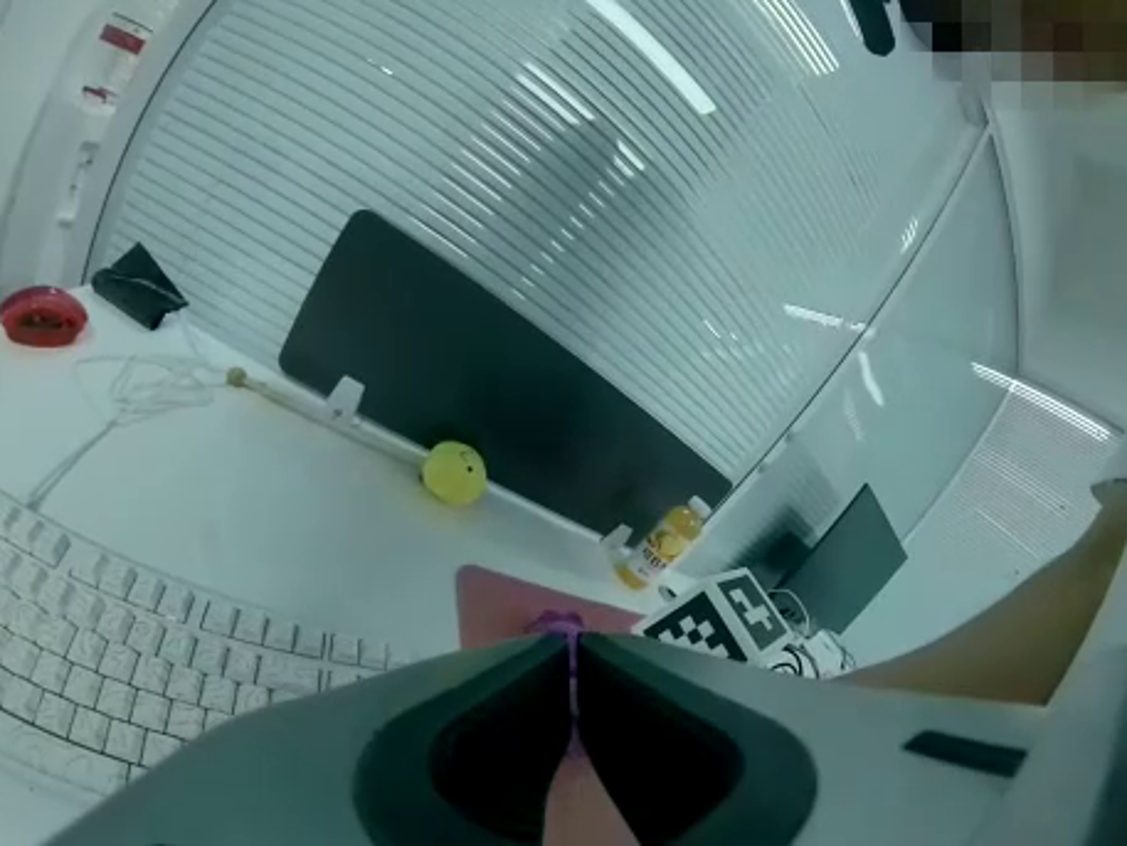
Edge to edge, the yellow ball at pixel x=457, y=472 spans 8 cm.
